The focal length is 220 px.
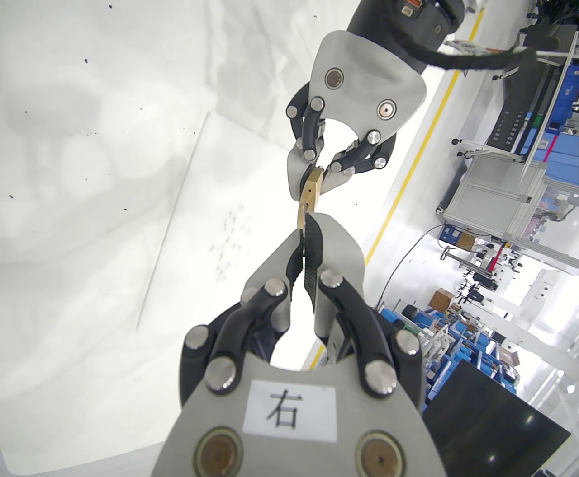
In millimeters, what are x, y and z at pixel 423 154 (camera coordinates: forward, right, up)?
(2217, 1332, 758)

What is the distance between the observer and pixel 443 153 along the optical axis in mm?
2505

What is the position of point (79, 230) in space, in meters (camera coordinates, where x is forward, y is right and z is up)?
(0.203, -0.220, -0.003)

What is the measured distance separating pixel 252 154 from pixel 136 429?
52.5 cm

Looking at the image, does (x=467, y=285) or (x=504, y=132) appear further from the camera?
(x=467, y=285)

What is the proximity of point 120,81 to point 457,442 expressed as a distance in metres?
2.783

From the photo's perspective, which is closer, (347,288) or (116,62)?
(347,288)

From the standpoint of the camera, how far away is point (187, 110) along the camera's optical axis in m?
0.218

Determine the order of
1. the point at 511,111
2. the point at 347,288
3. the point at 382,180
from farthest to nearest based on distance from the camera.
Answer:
the point at 511,111 > the point at 382,180 > the point at 347,288

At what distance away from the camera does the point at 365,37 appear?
0.121 m

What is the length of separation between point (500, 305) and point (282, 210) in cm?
772.5

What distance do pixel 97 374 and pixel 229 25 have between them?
46.4 cm

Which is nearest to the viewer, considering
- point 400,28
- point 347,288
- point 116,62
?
point 347,288

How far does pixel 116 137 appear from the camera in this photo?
0.193 m

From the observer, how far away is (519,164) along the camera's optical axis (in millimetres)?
2562

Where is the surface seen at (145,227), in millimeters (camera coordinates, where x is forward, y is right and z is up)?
(239, -170, 0)

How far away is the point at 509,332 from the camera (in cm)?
474.6

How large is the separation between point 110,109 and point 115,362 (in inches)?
12.66

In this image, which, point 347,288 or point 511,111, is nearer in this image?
point 347,288

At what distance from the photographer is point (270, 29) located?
23.0 cm

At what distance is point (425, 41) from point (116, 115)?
251 mm

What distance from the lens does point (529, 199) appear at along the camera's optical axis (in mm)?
2455

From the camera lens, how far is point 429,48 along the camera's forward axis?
0.397 ft
